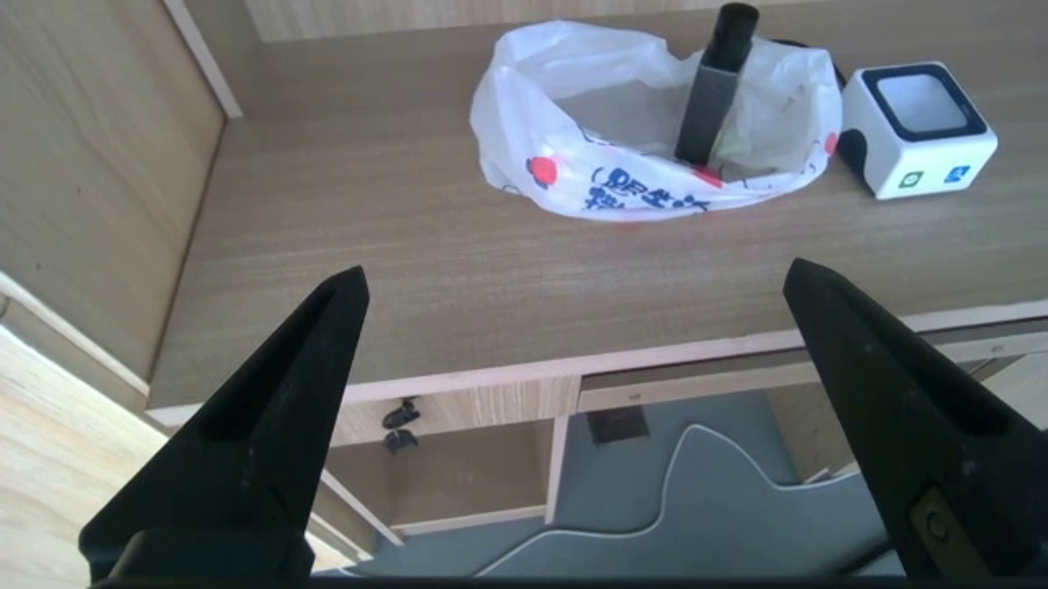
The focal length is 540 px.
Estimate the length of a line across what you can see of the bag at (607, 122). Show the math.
True size ~ 30.2 cm
Opposite edges: (472, 110), (836, 144)
Apparent size = sqrt((836 - 472)**2 + (144 - 110)**2) = 366 px
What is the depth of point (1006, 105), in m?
0.573
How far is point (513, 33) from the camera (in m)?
0.470
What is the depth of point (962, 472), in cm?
7.8
